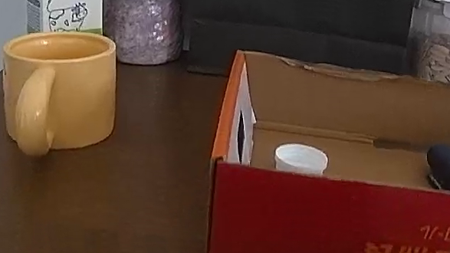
If you cut the picture in two and binned the half with the part of the red cardboard box at pixel 366,225, which half, left or right, did you bin?
(1) right (2) left
(1)
What sign is the yellow mug's horizontal offset from centre if rightward counts as positive, positive or negative?
(1) negative (2) positive
(1)
